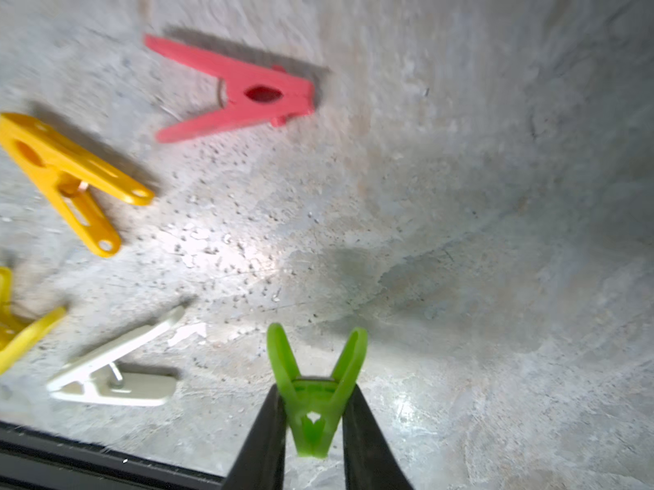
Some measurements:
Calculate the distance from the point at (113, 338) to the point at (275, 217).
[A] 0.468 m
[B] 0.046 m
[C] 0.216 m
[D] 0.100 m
D

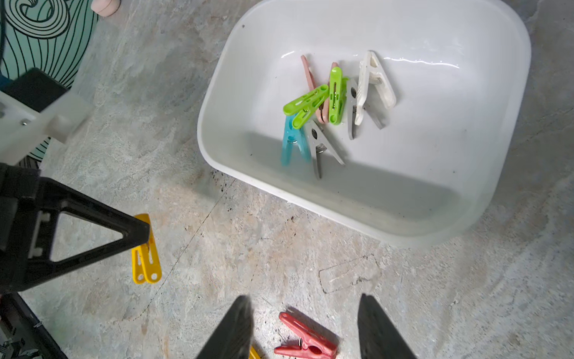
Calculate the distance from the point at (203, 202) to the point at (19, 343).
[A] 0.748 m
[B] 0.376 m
B

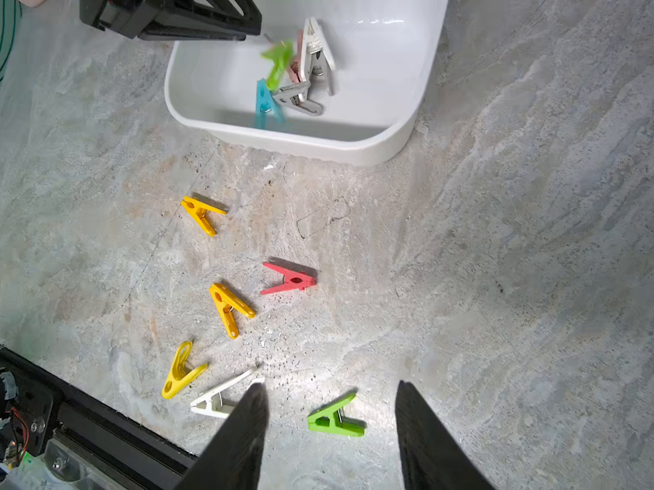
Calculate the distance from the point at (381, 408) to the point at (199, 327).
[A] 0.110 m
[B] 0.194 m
B

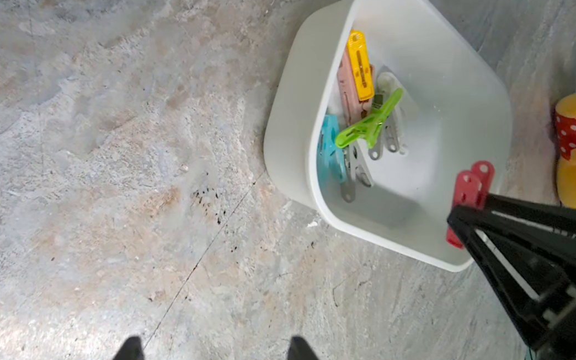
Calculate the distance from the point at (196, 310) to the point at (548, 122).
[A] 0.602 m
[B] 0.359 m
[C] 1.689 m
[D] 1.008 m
A

